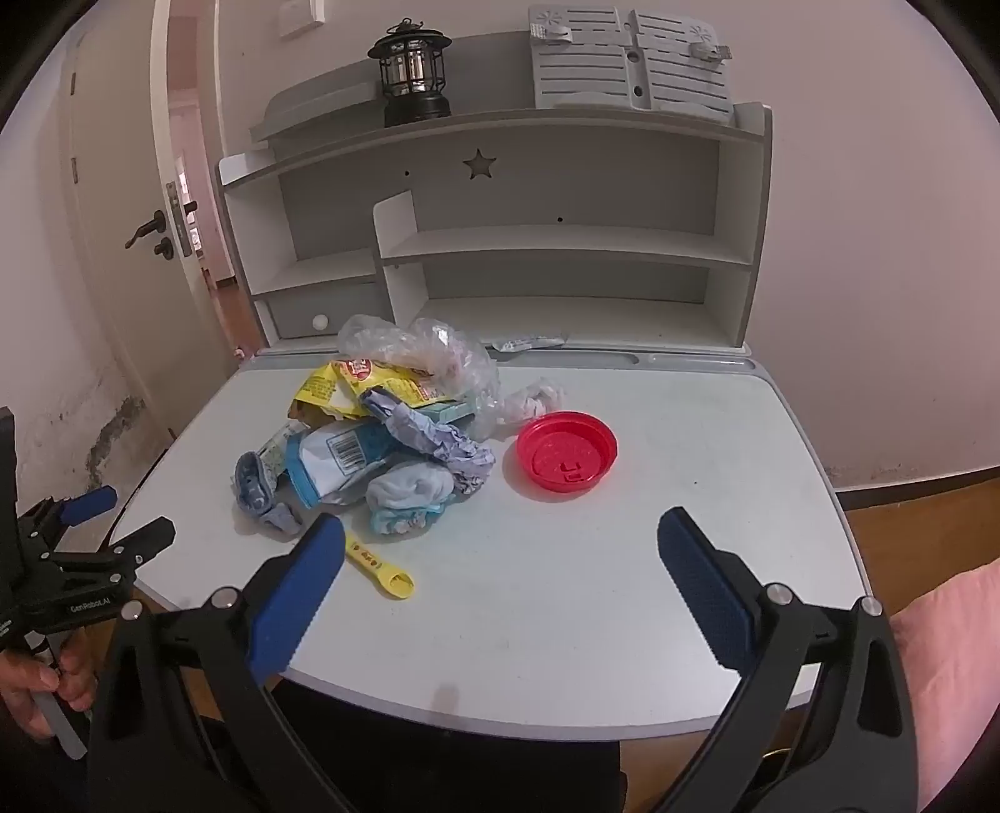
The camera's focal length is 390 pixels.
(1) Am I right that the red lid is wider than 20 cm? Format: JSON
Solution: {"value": false}
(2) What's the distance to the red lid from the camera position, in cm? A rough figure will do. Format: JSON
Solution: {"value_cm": 34}
